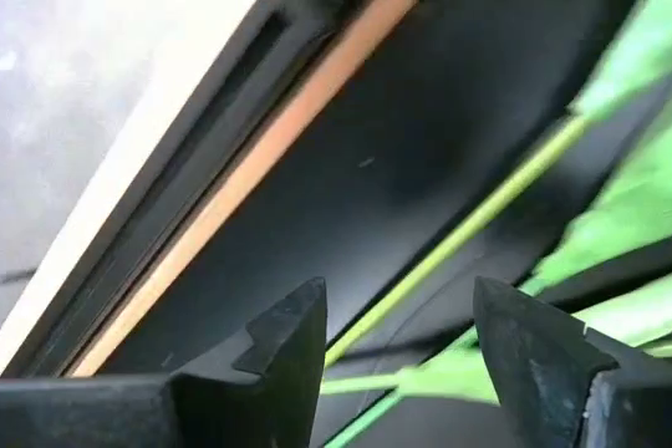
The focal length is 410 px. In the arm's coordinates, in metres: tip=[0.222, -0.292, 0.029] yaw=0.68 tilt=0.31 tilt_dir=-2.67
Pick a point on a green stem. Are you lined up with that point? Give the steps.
Green stem: pixel (466, 237)
Spot straight below the gripper: (430, 255)
Offset right in the picture ~ 0.012 m
Offset up in the picture ~ 0.007 m
Picture right, in the arm's axes = (cos(yaw), sin(yaw)) = (cos(0.68), sin(0.68)) = (0.778, 0.629)
Picture up, in the arm's axes = (-sin(yaw), cos(yaw)) = (-0.629, 0.778)
Move = offset right * picture right + offset up * picture up = 0.012 * (0.778, 0.629) + 0.007 * (-0.629, 0.778) = (0.005, 0.013) m
Target = tip + move = (0.222, -0.292) + (0.005, 0.013) = (0.227, -0.279) m
Distance to move = sqrt(0.005**2 + 0.013**2) = 0.014 m
Lined up (within 0.02 m)? 0.014 < 0.02, so yes
